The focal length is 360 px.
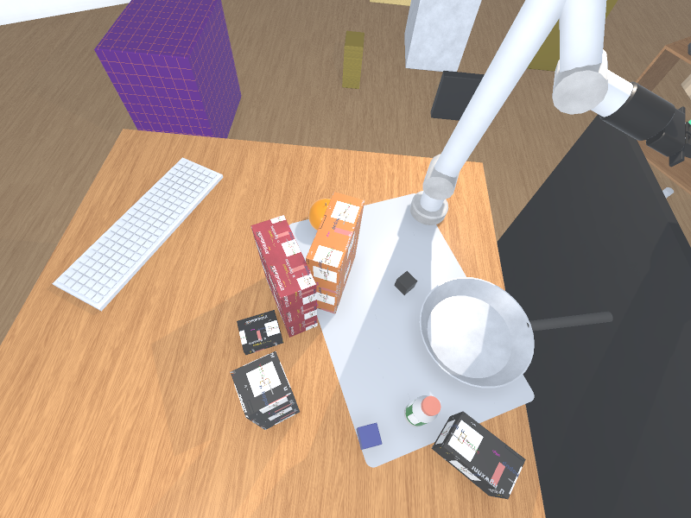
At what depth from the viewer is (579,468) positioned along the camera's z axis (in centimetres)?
86.1

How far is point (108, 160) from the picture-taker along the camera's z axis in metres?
0.970

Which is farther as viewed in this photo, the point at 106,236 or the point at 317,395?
the point at 106,236

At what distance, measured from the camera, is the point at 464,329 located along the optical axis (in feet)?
2.569

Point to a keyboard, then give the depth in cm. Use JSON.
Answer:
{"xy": [137, 234], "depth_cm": 83.9}

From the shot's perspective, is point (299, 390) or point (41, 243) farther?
point (41, 243)

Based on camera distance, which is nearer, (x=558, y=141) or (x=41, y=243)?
(x=41, y=243)

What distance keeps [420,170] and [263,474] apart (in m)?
0.829

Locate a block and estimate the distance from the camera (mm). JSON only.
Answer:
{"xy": [369, 436], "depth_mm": 636}

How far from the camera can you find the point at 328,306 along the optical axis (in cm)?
76.3

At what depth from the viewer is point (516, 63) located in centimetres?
56.0

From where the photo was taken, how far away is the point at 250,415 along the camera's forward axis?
1.616ft

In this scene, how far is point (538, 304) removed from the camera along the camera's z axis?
43.04 inches

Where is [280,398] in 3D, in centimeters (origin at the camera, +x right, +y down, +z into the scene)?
(-9.2, 19.8, 50.4)

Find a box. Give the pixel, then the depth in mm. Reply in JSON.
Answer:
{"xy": [259, 332], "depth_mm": 727}

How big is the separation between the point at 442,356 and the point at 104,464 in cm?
65.7

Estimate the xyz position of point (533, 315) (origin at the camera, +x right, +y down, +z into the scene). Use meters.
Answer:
(0.589, 0.177, 1.116)

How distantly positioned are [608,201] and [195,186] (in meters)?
1.015

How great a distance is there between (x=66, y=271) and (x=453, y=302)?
86.5cm

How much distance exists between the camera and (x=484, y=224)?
0.939 metres
